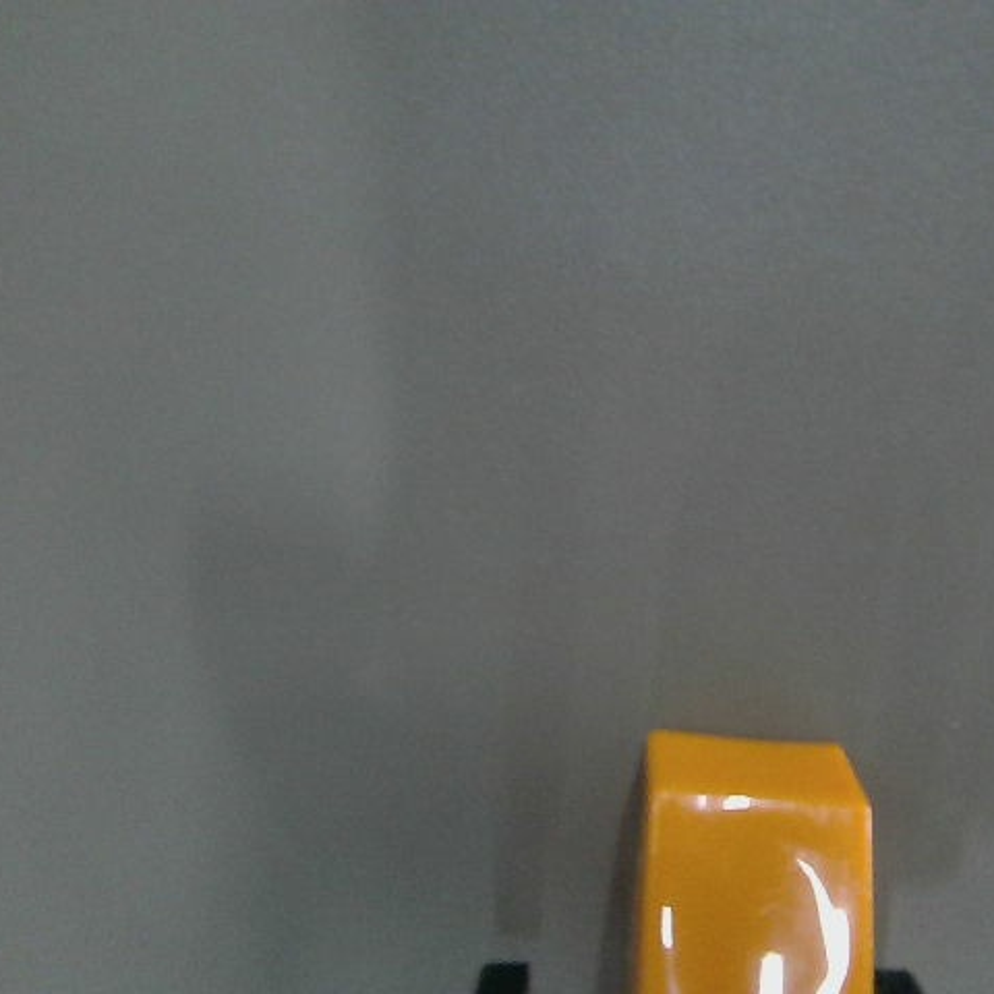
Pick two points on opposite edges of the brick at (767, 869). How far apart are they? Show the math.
Real span ~ 3.2 cm
Edges: (640, 861), (872, 877)
Apparent span = sqrt((872 - 640)**2 + (877 - 861)**2) = 233 px
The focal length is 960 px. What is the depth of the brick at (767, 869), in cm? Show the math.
Distance = focal length * real span / apparent span = 960 * 3.2 / 233 = 13.2 cm
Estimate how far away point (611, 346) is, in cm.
14.2
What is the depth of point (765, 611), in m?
0.150
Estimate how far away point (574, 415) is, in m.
0.144
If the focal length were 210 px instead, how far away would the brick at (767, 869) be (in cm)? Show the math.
Distance = focal length * real span / apparent span = 210 * 3.2 / 233 = 2.9 cm
